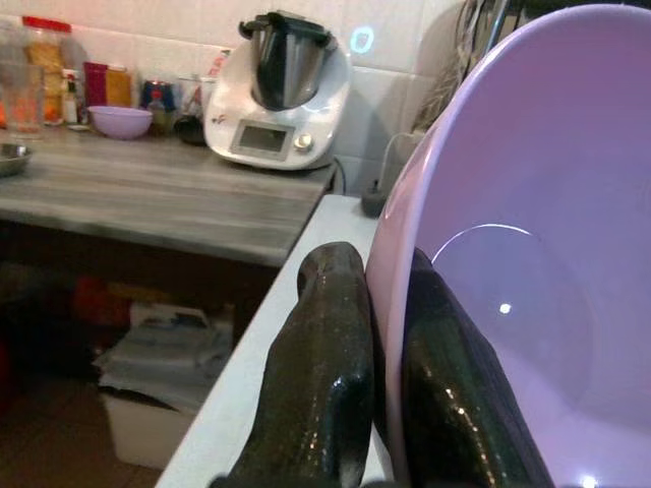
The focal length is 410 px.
### From this vantage point, how far off is the bowl seen at (529, 255), in centimetres?
about 13.6 cm

### So how far away from us is the surface at (49, 149) in this picture, in centimetres?
about 77.7 cm

### Let me know the depth of the surface at (363, 62). Use centimetres.
about 102.6 cm

### how far away is the surface at (131, 302) from the camera in this shot
Use centimetres.
about 107.4 cm

